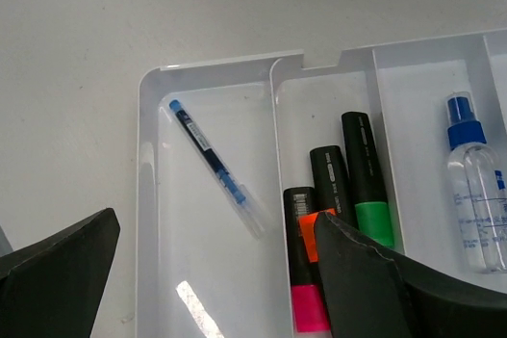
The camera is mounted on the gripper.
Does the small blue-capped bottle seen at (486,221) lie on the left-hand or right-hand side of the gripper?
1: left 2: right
2
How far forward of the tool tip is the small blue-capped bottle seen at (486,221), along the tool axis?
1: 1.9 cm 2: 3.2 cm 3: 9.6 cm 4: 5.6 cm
4
